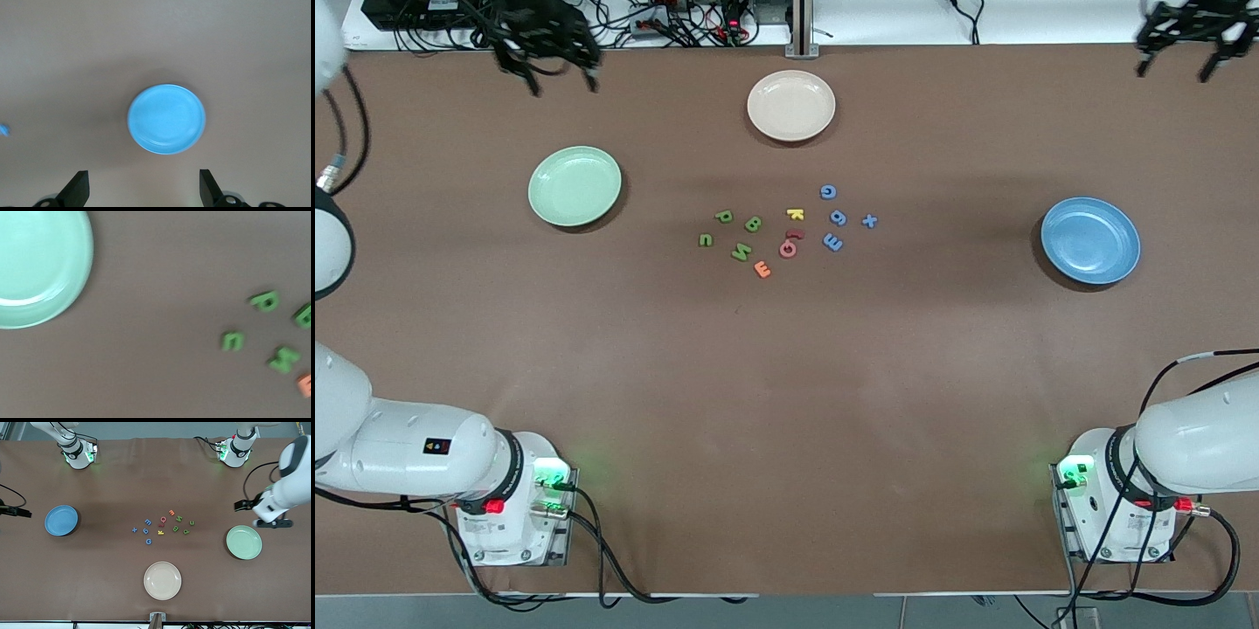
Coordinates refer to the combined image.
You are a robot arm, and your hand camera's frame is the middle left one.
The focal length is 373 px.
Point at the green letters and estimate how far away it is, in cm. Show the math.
Position in the image: (283, 358)
Opposite edges: (276, 369), (290, 349)
Size in the image = sqrt((290 - 276)**2 + (369 - 349)**2) = 24 px
Real size ~ 3.4 cm
Distance = focal length * real size / size in the image = 373 * 3.4 / 24 = 52.8 cm
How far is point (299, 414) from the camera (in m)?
0.553
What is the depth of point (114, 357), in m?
0.503
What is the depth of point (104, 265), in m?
0.458
